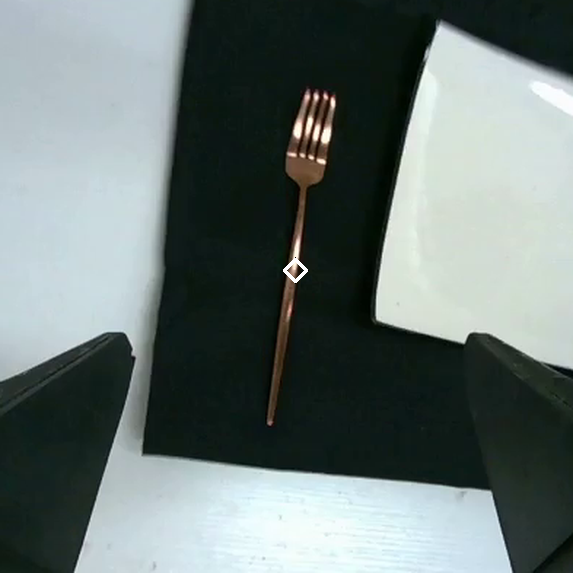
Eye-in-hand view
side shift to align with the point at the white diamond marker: Left: 0.6 inches
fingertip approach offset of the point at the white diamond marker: 6.3 inches
